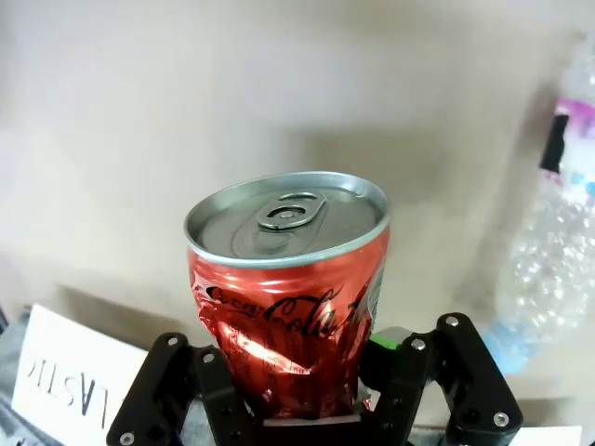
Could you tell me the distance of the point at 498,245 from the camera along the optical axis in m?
0.141

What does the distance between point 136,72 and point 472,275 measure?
188 mm

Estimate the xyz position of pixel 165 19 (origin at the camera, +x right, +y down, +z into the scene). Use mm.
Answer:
(-60, -92, 120)

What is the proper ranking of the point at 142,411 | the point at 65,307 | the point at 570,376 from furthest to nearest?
the point at 65,307 > the point at 570,376 > the point at 142,411

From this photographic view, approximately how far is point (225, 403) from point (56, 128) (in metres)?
0.173

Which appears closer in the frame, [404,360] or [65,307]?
[404,360]

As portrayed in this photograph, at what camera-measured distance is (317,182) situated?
0.121 metres

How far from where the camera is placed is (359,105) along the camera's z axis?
0.414 feet

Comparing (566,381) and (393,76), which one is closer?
(393,76)

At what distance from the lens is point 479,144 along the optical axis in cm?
12.4

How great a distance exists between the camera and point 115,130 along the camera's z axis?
0.146 meters

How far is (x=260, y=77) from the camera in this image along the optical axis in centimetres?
12.8

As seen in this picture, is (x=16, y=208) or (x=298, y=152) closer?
(x=298, y=152)

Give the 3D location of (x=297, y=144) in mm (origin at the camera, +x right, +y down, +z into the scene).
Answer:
(-2, -35, 138)

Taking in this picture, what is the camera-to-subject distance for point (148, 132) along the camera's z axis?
14.5cm

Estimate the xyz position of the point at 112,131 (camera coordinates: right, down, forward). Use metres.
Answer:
(-0.096, -0.049, 0.147)

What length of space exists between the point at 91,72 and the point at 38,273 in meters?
0.175

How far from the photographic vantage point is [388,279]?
0.162 metres

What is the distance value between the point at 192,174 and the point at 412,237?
10.6 cm

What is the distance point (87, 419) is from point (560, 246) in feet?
0.892

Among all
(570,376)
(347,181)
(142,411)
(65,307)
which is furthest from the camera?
(65,307)

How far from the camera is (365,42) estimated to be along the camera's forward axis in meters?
0.114

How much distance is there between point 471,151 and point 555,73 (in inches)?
2.13
